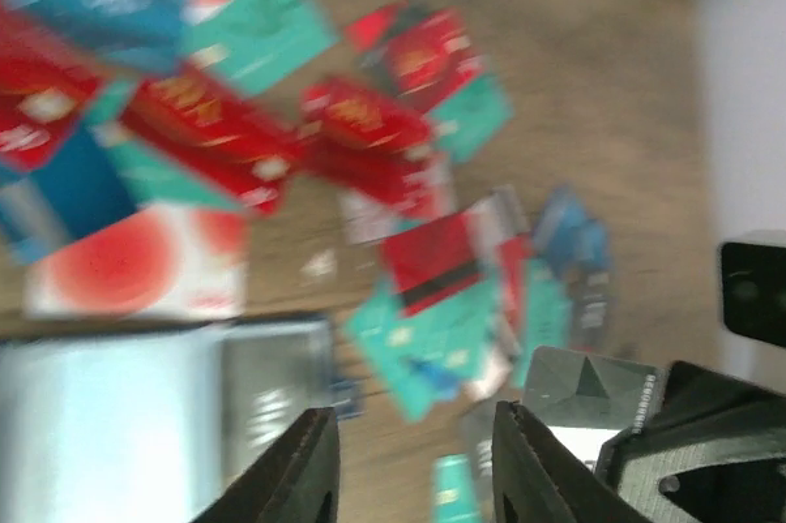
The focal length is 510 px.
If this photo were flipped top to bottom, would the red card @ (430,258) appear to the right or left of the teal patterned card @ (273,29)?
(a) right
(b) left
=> (a)
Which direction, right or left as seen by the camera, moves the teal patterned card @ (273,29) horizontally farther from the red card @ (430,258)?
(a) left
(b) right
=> (a)
